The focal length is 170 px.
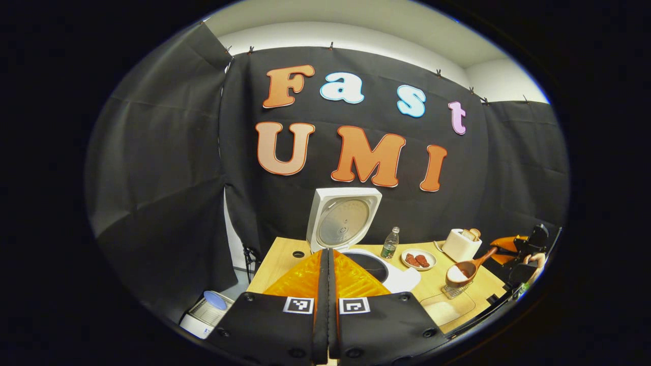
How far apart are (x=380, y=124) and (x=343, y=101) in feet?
0.761

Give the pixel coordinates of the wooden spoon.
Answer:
(461, 272)

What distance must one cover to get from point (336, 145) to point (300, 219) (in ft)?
1.626

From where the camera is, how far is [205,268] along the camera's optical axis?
2.044 feet

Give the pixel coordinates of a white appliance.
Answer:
(206, 312)

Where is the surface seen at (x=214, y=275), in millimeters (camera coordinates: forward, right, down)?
(717, -733, 676)

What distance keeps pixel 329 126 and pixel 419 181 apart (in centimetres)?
59.2

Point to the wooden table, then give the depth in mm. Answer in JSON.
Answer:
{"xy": [277, 258], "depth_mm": 640}

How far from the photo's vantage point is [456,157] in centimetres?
77.1

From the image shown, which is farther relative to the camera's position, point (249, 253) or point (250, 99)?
point (249, 253)

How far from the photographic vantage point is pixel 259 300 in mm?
56

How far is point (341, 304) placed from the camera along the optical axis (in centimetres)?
6.0

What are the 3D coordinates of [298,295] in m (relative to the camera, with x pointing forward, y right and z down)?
(0.073, -0.016, 0.073)

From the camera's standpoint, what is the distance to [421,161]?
2.572ft

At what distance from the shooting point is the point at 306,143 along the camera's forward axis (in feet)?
2.542

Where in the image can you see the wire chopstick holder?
(454,291)

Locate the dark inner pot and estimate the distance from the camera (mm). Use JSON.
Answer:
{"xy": [375, 265], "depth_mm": 456}

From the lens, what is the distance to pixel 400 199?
32.77 inches

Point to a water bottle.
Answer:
(389, 243)

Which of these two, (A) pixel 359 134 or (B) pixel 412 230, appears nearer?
(A) pixel 359 134

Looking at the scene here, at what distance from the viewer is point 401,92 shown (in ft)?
2.293

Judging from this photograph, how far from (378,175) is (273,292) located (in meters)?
0.798

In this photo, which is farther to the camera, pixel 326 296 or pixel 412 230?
pixel 412 230
